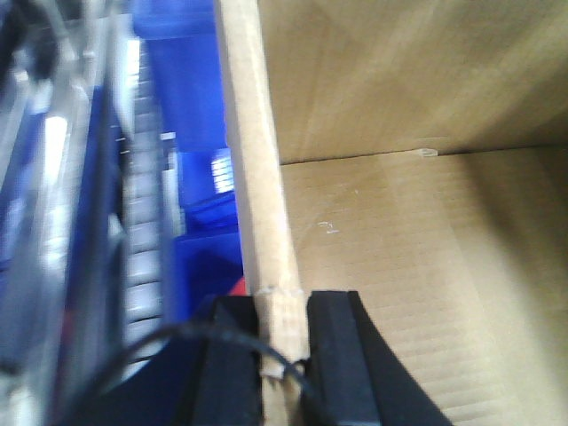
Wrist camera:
Query: How far does the camera sit from the surface at (x=325, y=295)?
Result: 10.6 cm
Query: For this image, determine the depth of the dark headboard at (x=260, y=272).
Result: I don't see the dark headboard anywhere in the frame.
Query: Give a pixel on a carton, and its distance along the optical axis in centimetres.
Result: (x=426, y=267), 32.0 cm
Query: Not the pixel distance, the real one: how far is the surface at (x=161, y=291) from the surface at (x=406, y=209)?
Result: 26.2 cm
